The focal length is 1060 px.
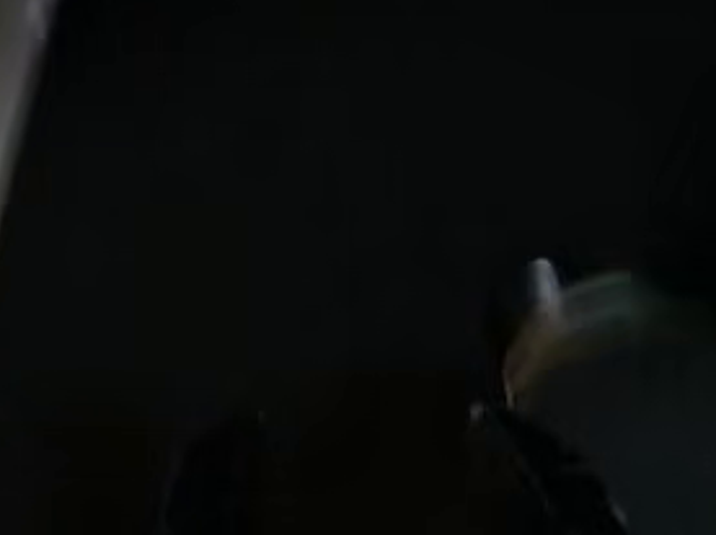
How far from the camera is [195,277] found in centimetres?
60.5

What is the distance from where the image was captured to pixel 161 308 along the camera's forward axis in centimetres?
60.7

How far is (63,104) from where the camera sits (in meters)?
0.593

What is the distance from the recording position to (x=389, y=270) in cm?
60.2

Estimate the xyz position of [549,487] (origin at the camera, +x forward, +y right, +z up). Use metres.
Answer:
(0.088, 0.016, -0.018)

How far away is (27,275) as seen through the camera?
1.989ft

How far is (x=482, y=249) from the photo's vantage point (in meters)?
0.596

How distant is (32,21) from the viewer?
1.902ft

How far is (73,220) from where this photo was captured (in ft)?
1.975

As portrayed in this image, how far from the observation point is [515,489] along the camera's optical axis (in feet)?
0.306
